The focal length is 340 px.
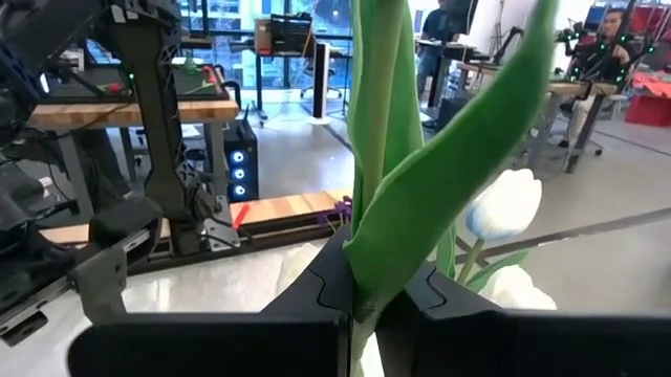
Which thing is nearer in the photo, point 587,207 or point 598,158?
point 587,207

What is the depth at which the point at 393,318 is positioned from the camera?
73 millimetres

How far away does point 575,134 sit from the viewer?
10.033 feet

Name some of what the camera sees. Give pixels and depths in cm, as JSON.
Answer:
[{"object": "leaf", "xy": [366, 283], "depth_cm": 7.4}]

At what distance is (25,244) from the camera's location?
197 millimetres

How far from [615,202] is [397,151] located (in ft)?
11.118

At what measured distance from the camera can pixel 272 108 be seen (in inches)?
166.97

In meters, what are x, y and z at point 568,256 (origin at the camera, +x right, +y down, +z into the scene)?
(1.406, 0.425, 2.006)

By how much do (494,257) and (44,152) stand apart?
2245 mm

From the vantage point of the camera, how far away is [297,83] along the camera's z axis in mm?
4485

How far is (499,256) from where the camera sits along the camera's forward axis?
76.45 inches

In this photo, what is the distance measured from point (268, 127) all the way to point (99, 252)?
11.552 ft

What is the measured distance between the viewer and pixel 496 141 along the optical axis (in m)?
0.056

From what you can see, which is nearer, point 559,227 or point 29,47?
point 29,47

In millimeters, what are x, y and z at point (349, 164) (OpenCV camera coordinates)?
(140, -174, 2945)

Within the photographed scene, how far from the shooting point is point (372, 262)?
7.2 cm

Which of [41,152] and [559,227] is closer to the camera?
[41,152]

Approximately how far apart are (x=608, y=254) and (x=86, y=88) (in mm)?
2928
